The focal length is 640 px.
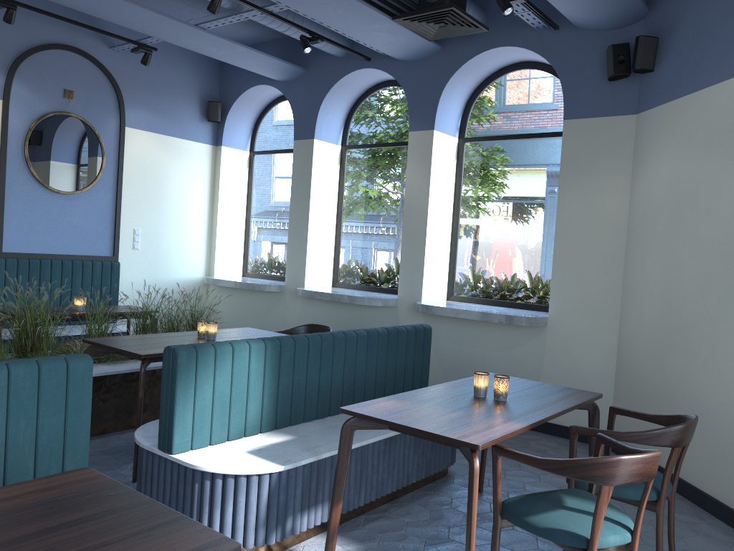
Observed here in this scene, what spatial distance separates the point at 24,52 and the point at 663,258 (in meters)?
6.14

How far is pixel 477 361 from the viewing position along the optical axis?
5.88 m

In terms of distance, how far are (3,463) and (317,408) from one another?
1730mm

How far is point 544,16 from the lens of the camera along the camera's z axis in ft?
17.0

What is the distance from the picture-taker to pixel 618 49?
16.4ft

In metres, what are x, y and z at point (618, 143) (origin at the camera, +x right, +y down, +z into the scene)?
(2.02, -1.06, 5.12)

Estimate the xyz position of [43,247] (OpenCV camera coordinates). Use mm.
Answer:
(-3358, -286, 6595)

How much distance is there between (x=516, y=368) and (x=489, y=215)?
160 cm

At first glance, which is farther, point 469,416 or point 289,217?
point 289,217

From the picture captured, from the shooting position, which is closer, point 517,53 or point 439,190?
point 517,53

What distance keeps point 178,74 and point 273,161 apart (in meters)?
1.55

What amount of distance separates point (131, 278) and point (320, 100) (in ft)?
9.86

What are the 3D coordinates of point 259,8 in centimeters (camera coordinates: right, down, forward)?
(-92, -229, 545)

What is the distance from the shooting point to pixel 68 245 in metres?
6.80

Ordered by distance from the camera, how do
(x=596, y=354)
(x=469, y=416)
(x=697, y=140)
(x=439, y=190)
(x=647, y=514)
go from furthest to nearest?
(x=439, y=190), (x=596, y=354), (x=697, y=140), (x=647, y=514), (x=469, y=416)

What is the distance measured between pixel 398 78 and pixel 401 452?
4101 millimetres

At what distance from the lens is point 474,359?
589 centimetres

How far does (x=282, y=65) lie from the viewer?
23.0ft

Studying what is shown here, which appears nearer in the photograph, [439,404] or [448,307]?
[439,404]

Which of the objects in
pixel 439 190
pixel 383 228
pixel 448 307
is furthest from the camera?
pixel 383 228

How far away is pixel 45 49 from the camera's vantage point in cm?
644

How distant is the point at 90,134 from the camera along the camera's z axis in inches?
271

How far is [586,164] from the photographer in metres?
5.28
